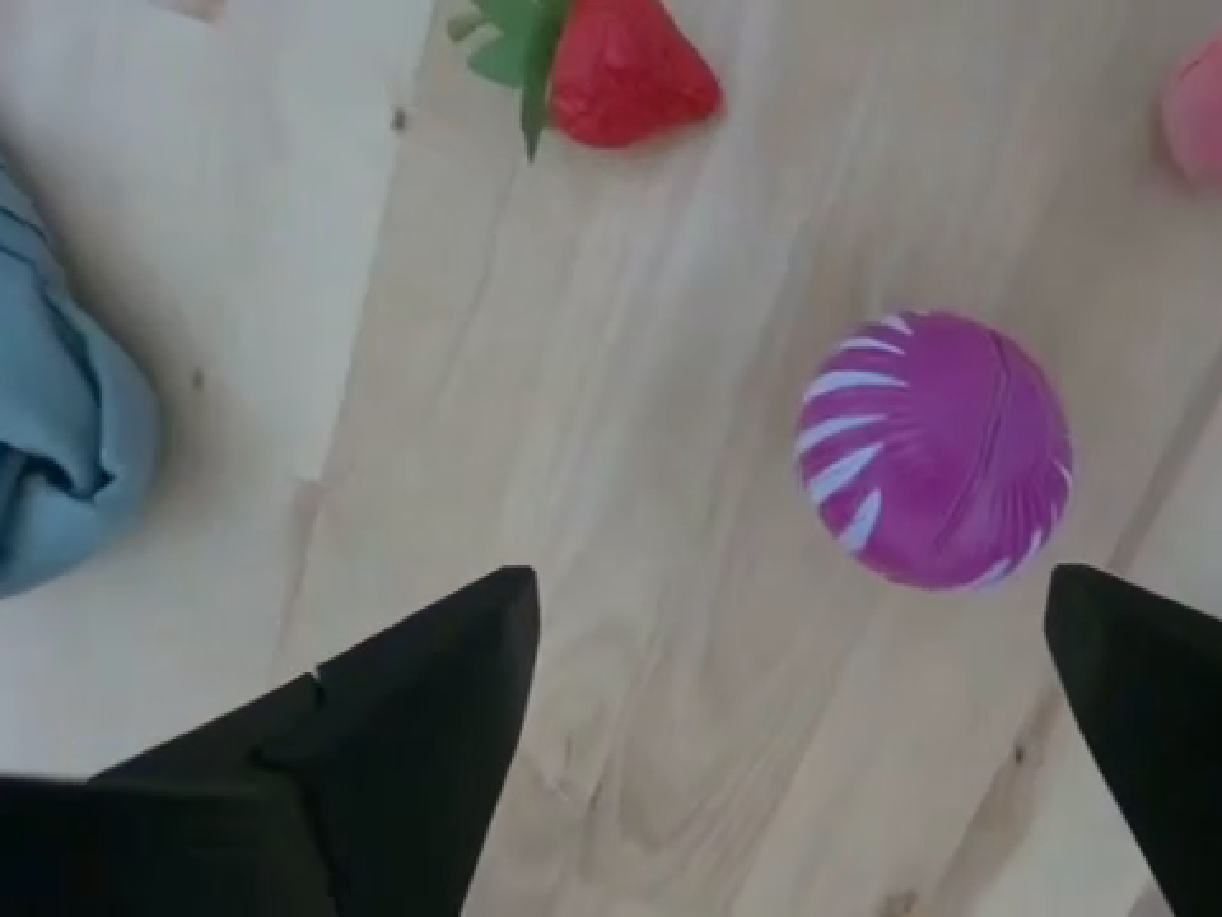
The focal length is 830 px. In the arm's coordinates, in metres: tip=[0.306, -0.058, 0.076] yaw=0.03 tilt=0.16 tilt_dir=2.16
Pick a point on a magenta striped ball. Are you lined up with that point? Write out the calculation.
Magenta striped ball: pixel (935, 457)
Spot straight below the gripper: (800, 511)
Gap right in the picture ~ 0.023 m
Gap up in the picture ~ 0.012 m
Picture right, in the arm's axes = (cos(yaw), sin(yaw)) = (cos(0.03), sin(0.03)) = (1.000, 0.030)
Picture up, in the arm's axes = (-sin(yaw), cos(yaw)) = (-0.030, 1.000)
Move = gap right * picture right + gap up * picture up = 0.023 * (1.000, 0.030) + 0.012 * (-0.030, 1.000) = (0.023, 0.013) m
Goal = tip + move = (0.306, -0.058) + (0.023, 0.013) = (0.329, -0.045) m
Distance to move = sqrt(0.023**2 + 0.013**2) = 0.026 m
Lined up (within 0.02 m)? 0.026 >= 0.02, so no
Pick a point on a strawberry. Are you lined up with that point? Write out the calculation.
Strawberry: pixel (602, 62)
Spot straight below the gripper: (800, 511)
Gap right in the picture ~ -0.039 m
Gap up in the picture ~ 0.083 m
Picture right, in the arm's axes = (cos(yaw), sin(yaw)) = (cos(0.03), sin(0.03)) = (1.000, 0.030)
Picture up, in the arm's axes = (-sin(yaw), cos(yaw)) = (-0.030, 1.000)
Move = gap right * picture right + gap up * picture up = -0.039 * (1.000, 0.030) + 0.083 * (-0.030, 1.000) = (-0.041, 0.082) m
Goal = tip + move = (0.306, -0.058) + (-0.041, 0.082) = (0.265, 0.024) m
Distance to move = sqrt((-0.041)**2 + 0.082**2) = 0.092 m
Lined up (within 0.02 m)? 0.092 >= 0.02, so no
